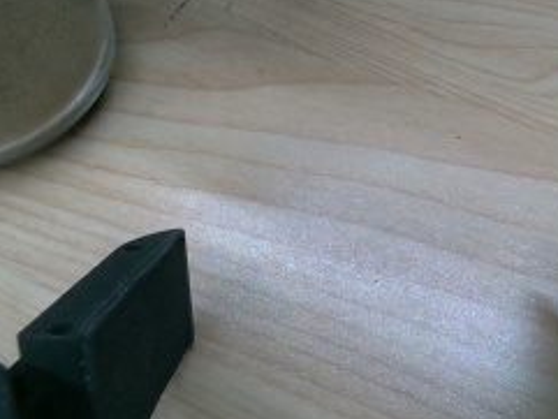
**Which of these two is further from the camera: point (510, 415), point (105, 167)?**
point (105, 167)

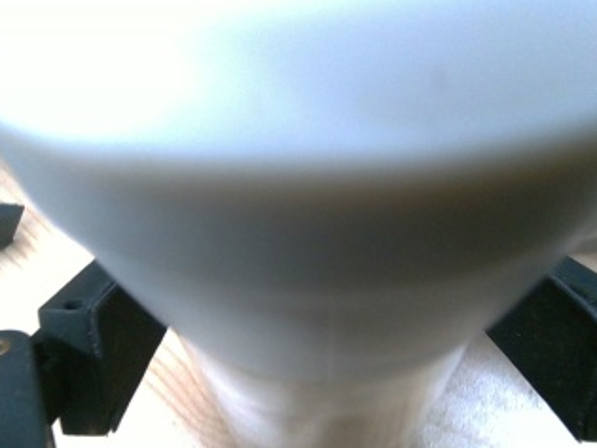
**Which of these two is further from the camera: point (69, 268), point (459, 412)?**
point (69, 268)

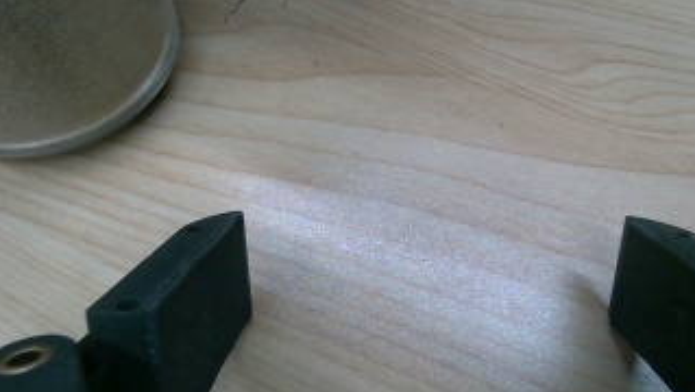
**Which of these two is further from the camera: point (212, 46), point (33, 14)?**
point (212, 46)

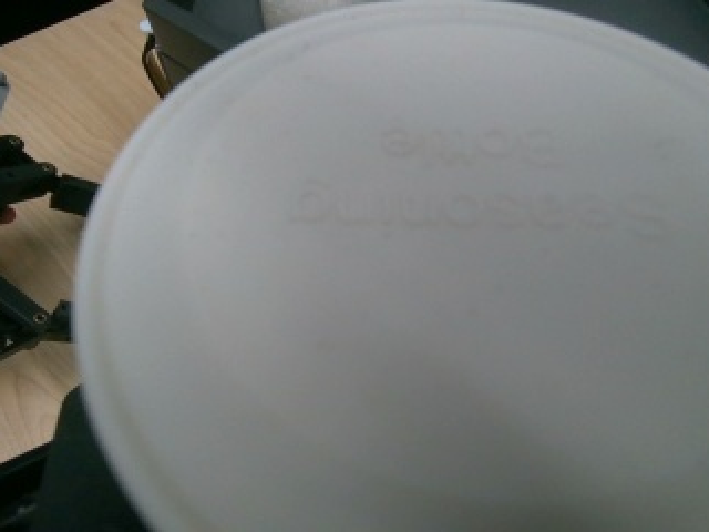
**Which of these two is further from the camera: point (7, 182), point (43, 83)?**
point (43, 83)

